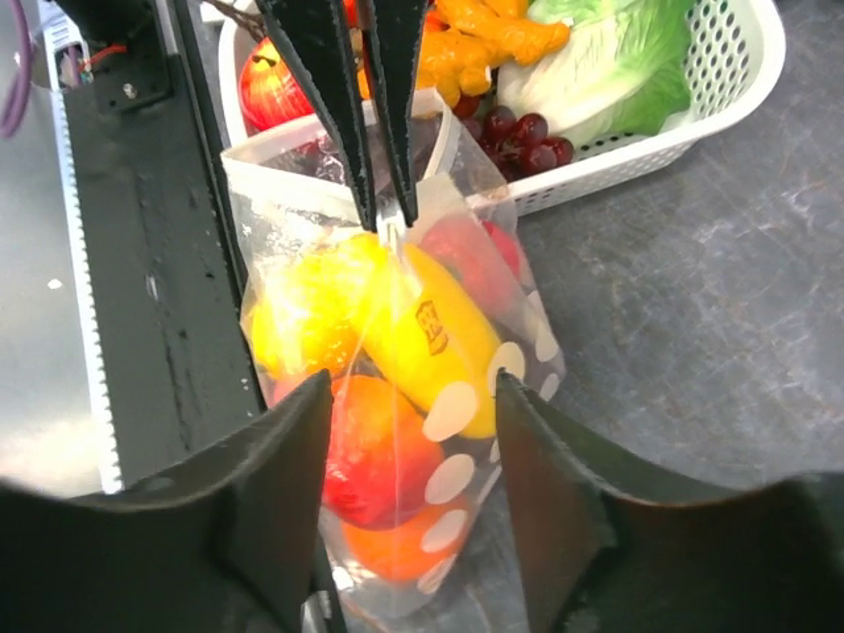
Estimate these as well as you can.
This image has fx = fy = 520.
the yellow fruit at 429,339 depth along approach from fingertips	0.046 metres
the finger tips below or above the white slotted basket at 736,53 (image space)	Below
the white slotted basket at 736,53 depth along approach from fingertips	0.275 metres
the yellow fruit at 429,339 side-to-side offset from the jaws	Right 0.006 metres
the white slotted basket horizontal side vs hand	Right
